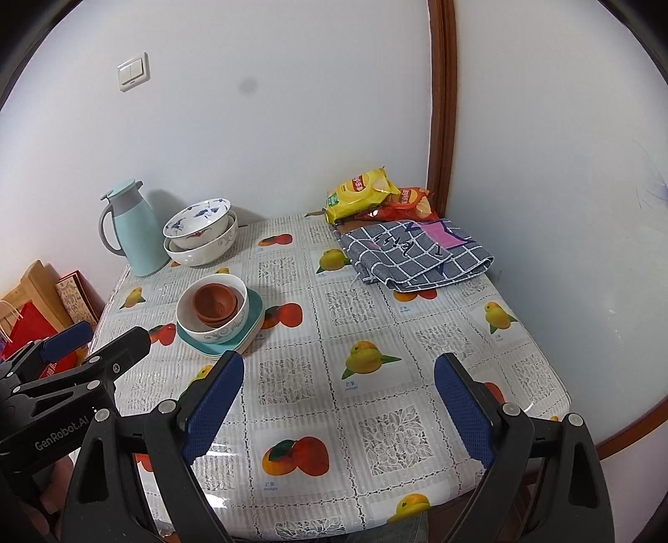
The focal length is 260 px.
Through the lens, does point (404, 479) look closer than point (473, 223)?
Yes

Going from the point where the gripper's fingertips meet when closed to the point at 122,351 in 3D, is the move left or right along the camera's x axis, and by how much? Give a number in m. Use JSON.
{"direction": "left", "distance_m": 0.119}

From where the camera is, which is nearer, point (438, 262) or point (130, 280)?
point (438, 262)

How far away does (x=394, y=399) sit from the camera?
30.9 cm

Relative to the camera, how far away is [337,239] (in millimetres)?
588

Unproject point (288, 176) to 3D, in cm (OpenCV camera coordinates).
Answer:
(-13.6, -28.8, 63.4)

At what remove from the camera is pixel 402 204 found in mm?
582

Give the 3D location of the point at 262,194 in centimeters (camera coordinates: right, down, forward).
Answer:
(-20.8, -24.5, 64.5)

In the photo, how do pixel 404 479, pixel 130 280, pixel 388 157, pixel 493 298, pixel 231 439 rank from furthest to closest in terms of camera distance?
pixel 388 157
pixel 130 280
pixel 493 298
pixel 231 439
pixel 404 479

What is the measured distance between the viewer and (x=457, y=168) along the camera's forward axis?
635 millimetres

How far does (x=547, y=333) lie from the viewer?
16.42 inches

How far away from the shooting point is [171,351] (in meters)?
0.37

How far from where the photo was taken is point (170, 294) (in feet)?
1.56

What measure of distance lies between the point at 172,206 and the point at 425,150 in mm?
751

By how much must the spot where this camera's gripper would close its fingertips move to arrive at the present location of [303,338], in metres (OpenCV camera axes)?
(-0.058, 0.047, 0.265)

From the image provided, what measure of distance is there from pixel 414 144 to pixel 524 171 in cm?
34.9

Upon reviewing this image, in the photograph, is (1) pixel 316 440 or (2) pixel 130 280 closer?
(1) pixel 316 440

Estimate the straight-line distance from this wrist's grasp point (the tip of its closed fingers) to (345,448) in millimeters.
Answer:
212

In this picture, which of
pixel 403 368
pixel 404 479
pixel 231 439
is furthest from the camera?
pixel 403 368

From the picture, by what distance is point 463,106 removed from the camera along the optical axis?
19.96 inches

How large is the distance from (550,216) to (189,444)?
58.4cm

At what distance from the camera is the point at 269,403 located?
12.25 inches

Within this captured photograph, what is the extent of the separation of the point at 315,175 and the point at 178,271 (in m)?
0.43

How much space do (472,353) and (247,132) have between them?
67.0 centimetres

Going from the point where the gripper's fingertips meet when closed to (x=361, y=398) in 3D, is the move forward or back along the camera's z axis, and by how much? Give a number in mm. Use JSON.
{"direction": "forward", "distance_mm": 185}

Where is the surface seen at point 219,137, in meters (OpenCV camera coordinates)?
(-0.299, -0.367, 0.513)

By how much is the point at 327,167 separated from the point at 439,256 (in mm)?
387
